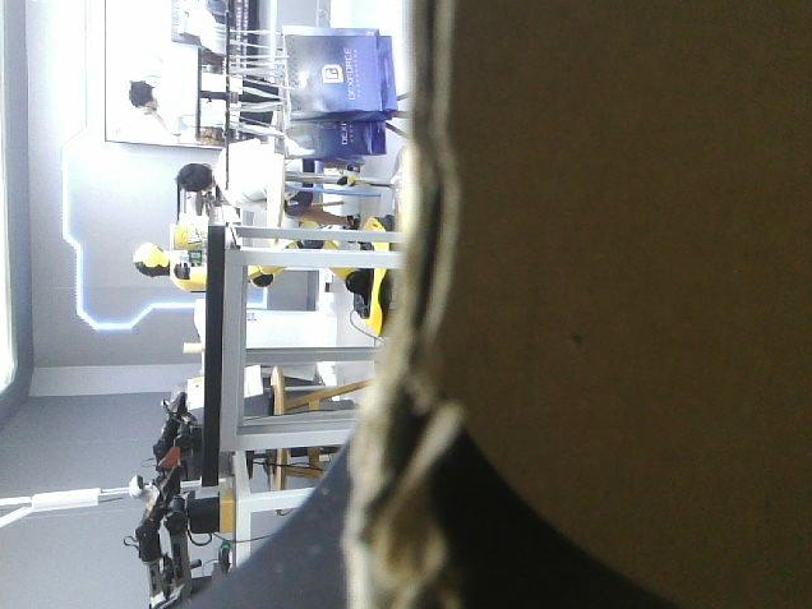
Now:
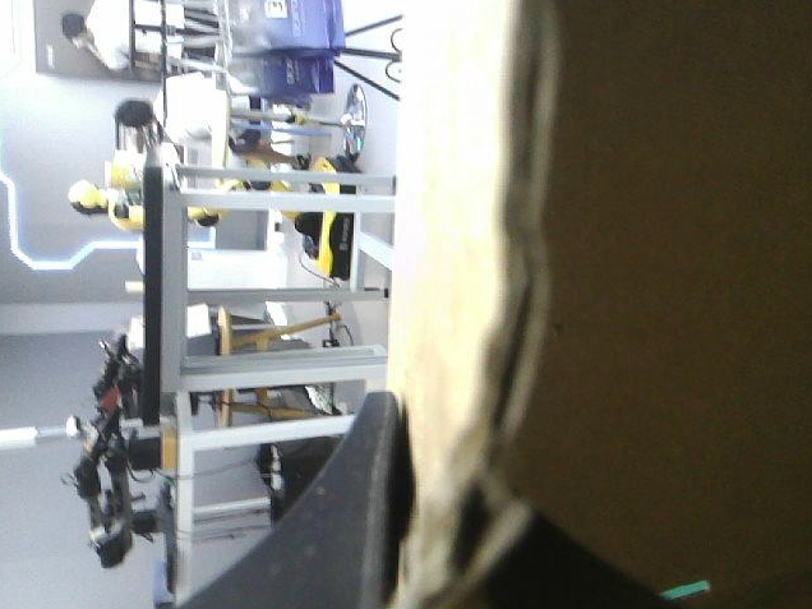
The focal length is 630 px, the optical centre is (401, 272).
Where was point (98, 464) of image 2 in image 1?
[159, 525]
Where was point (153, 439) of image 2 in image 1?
[212, 500]
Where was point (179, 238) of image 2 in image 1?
[239, 295]
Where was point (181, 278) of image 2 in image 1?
[241, 336]
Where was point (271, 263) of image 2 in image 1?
[321, 324]
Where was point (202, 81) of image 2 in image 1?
[260, 145]
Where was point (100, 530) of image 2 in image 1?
[160, 596]
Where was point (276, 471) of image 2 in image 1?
hidden
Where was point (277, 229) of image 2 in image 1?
[327, 289]
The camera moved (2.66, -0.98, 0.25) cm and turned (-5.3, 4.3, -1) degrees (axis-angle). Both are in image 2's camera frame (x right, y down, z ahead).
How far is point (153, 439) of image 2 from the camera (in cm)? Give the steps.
In image 1: (212, 500)
Lens distortion: small
Corrected for the turn = (212, 500) rotated by (5.3, -4.3, 1) degrees = (162, 437)
Parallax in x = 162 - 153 = 9 px, too small to triangulate
Depth: about 224.6 cm
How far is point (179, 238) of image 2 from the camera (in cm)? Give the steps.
In image 1: (239, 295)
Lens distortion: small
Corrected for the turn = (239, 295) rotated by (5.3, -4.3, 1) degrees = (187, 233)
Parallax in x = 187 - 179 = 8 px, too small to triangulate
Depth: about 213.0 cm
